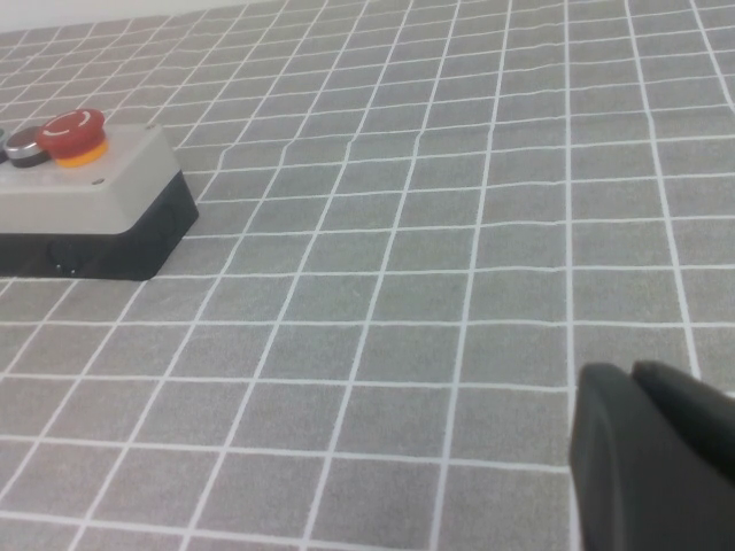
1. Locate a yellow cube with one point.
No yellow cube visible.
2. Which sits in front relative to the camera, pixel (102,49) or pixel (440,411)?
Pixel (440,411).
